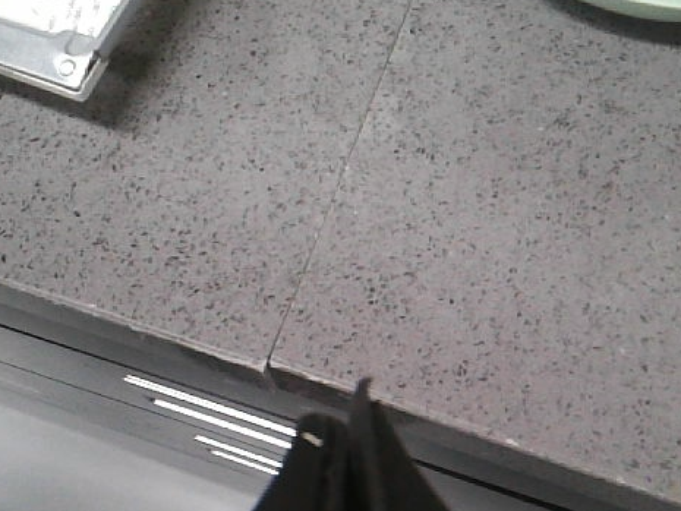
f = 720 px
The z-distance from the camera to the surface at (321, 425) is 11.2 cm.
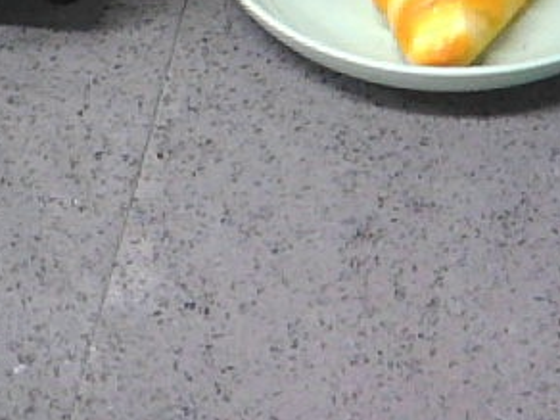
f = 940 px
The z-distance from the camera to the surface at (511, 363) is 28.8 cm.
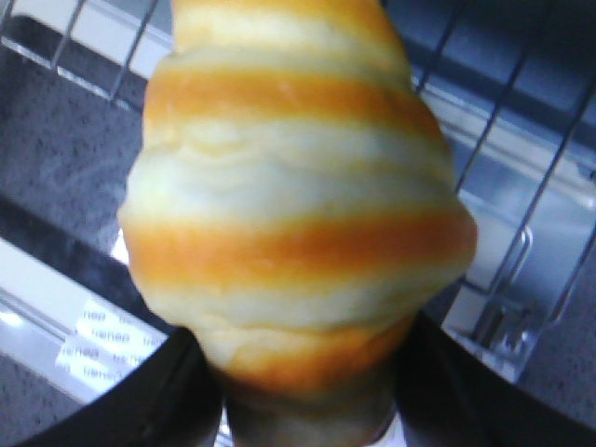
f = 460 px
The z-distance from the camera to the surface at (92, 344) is 19.0 cm.
